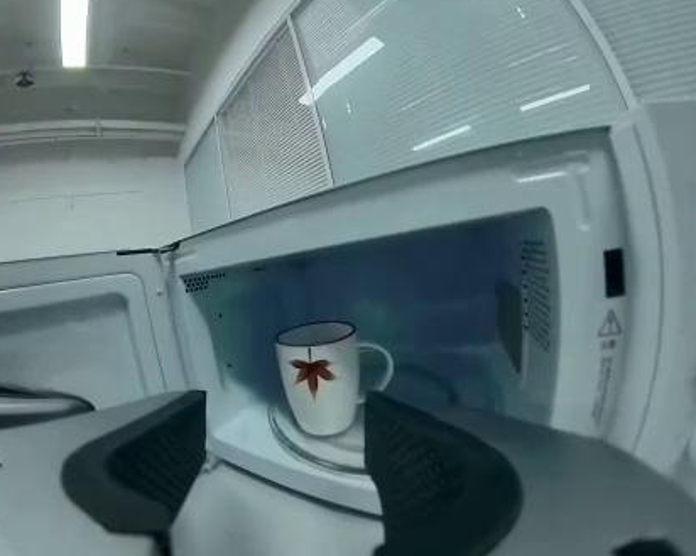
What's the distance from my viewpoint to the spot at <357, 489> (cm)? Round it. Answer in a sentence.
The camera is 17 centimetres from the spot at <357, 489>.
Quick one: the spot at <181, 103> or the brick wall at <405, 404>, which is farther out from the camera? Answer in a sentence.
I can't see the brick wall here.
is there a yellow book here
No.
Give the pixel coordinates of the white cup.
<320, 377>
